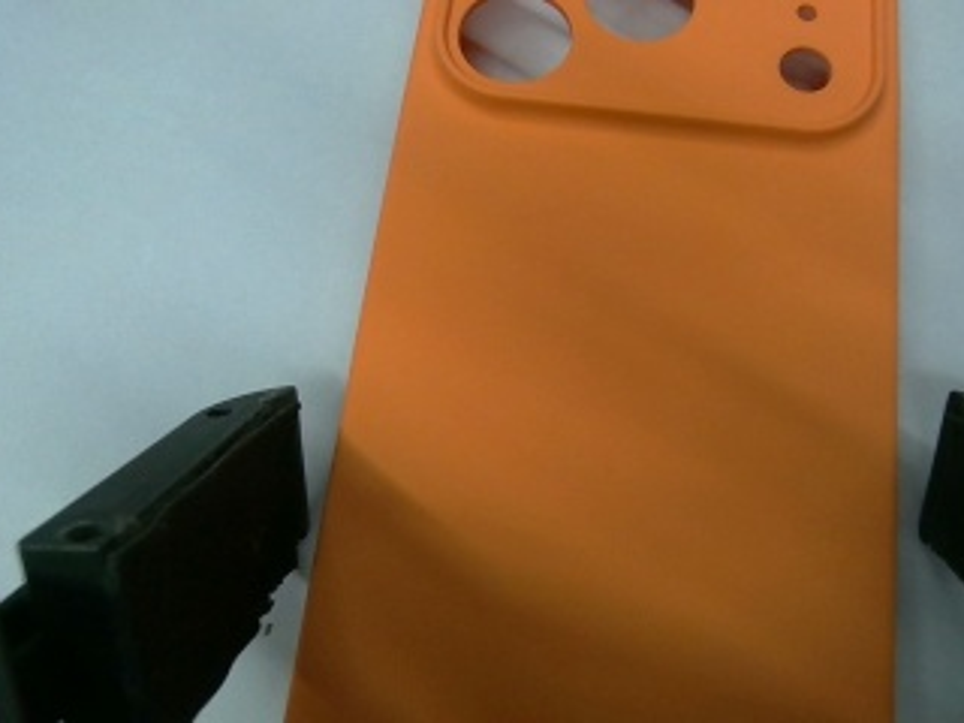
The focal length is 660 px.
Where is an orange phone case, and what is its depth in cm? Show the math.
Position in the image: (619, 393)
Edge pixels: (353, 361), (896, 361)
Size in pixels = 896 - 353 = 543 px
Actual size ≈ 7.3 cm
Depth = focal length × actual size / size in pixels = 660 × 7.3 / 543 = 8.9 cm
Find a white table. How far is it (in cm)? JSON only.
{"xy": [122, 194], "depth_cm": 10.8}
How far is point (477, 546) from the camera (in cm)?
7.8
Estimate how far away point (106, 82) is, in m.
0.112
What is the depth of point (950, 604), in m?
0.081
